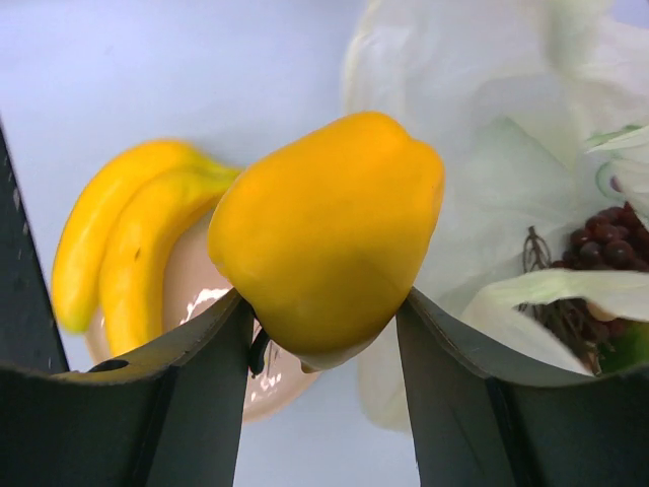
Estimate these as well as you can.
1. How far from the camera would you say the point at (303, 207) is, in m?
0.115 m
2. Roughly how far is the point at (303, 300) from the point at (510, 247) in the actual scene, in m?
0.319 m
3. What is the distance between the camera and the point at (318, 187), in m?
0.116 m
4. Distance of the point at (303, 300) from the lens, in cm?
11.6 cm
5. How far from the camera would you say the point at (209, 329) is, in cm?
9.8 cm
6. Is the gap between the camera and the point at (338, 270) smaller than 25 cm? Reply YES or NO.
YES
